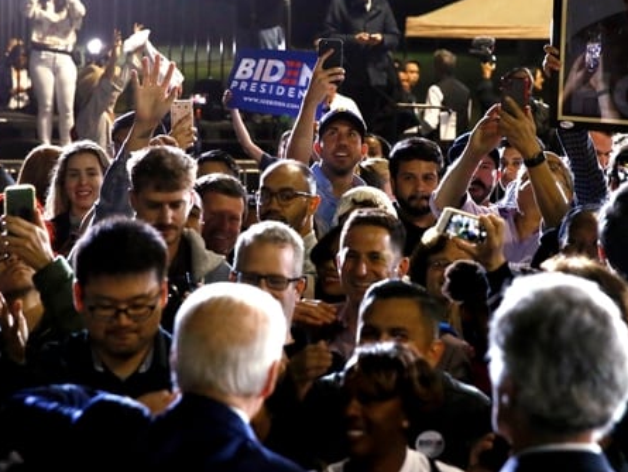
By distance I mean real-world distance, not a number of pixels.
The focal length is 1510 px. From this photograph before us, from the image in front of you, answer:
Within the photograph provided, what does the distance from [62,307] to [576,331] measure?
226 cm

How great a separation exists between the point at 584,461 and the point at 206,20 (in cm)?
1516

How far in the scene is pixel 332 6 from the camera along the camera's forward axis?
1513 cm

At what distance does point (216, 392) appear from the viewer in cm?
338

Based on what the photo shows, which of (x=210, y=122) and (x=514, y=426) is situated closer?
(x=514, y=426)

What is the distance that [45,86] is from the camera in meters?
15.7

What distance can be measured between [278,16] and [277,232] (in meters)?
10.4

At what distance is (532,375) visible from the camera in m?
3.07

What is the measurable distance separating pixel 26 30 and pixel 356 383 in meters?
14.0

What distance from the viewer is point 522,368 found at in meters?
3.08

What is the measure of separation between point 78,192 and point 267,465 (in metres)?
4.49

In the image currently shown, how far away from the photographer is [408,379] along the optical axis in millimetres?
4055

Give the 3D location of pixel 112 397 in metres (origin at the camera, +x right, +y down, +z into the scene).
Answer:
(-0.47, 0.38, 3.58)

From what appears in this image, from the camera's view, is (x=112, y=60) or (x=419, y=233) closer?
(x=419, y=233)

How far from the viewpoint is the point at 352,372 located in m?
4.07

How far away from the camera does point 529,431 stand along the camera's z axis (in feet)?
10.1

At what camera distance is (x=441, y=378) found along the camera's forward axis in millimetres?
4446

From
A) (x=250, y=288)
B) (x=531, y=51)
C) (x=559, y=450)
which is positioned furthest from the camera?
(x=531, y=51)

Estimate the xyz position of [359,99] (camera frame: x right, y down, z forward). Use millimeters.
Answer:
(457, -1379, 15277)

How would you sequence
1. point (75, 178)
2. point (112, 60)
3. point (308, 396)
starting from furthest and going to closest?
point (112, 60) → point (75, 178) → point (308, 396)

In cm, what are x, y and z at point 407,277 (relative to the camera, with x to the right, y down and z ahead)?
(38, 17, 618)

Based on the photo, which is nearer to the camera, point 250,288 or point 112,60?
point 250,288

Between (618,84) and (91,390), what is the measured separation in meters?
3.32
